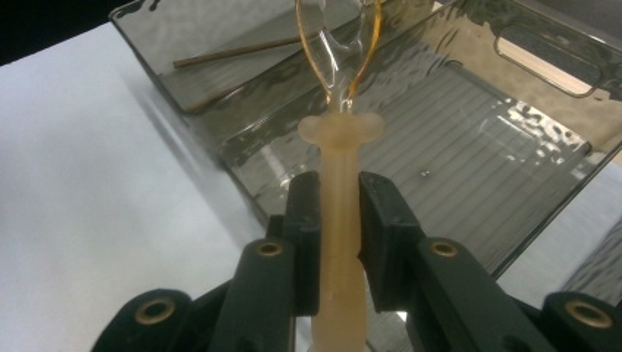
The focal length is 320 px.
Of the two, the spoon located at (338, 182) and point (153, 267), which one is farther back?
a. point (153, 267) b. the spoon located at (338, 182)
a. point (153, 267)
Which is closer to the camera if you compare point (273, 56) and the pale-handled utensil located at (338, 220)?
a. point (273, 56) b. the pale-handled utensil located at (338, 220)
b. the pale-handled utensil located at (338, 220)
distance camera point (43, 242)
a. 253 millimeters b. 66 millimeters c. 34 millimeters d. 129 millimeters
a. 253 millimeters
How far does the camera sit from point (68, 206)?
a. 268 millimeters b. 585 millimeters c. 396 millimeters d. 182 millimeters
a. 268 millimeters
